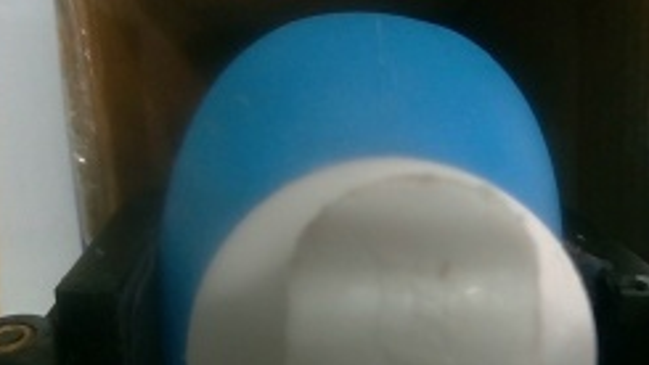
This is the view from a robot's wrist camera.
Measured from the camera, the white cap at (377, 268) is six centimetres away.
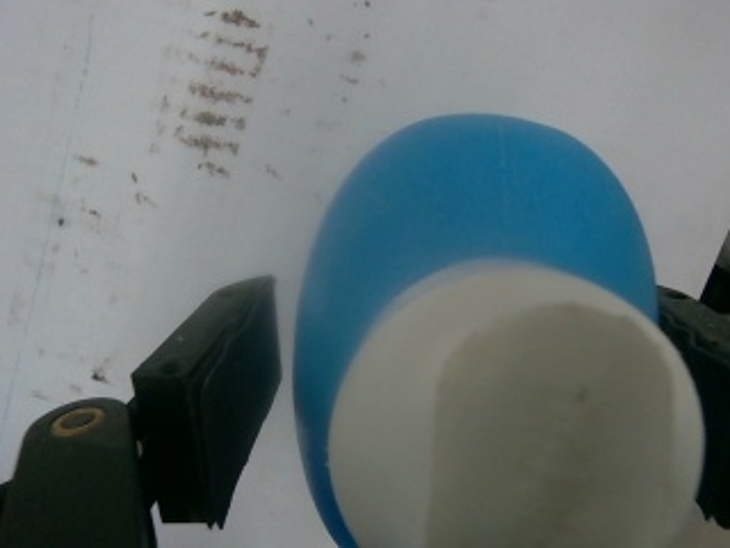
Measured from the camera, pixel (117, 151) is twenty-three centimetres away.
